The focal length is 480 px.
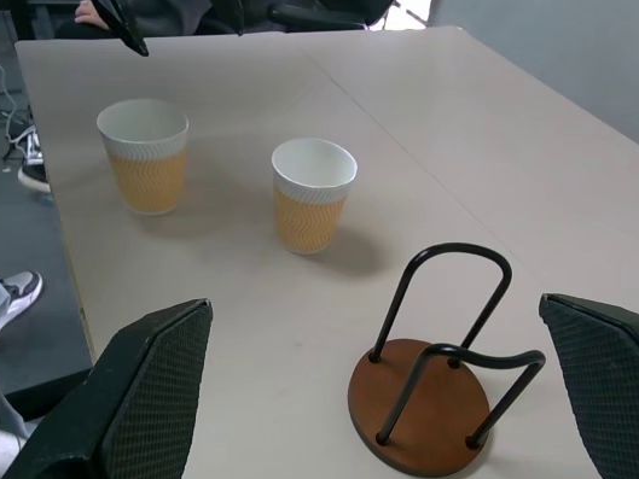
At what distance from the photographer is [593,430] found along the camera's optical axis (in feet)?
0.274

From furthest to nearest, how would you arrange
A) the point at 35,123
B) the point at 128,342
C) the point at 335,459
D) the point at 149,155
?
the point at 35,123 > the point at 149,155 > the point at 335,459 > the point at 128,342

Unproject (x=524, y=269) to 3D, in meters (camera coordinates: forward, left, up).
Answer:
(0.466, -0.202, -0.030)

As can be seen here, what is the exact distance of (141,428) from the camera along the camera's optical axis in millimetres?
67

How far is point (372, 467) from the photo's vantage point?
1.008ft

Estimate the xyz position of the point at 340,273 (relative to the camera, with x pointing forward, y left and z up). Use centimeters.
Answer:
(42.6, -1.9, -3.0)

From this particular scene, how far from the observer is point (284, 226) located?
0.423 metres

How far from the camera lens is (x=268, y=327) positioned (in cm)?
37.4

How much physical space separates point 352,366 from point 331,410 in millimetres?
41

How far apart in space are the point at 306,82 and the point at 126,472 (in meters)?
0.670

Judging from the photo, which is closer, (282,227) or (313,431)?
(313,431)

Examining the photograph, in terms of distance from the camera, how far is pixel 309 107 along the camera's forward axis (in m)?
0.632

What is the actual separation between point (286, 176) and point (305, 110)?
0.900 ft

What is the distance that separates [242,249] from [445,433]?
0.226 m

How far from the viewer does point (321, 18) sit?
3.539ft

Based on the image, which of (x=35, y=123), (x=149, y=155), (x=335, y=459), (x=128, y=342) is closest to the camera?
(x=128, y=342)

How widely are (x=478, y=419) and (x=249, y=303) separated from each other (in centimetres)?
19.4

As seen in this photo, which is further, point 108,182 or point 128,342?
point 108,182

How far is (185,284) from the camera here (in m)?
0.393

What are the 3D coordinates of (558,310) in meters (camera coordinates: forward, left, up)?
(0.096, -0.049, -0.015)

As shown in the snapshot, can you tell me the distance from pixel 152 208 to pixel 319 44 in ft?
1.568

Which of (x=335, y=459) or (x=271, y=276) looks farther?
(x=271, y=276)

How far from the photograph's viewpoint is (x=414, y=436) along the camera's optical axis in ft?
1.043
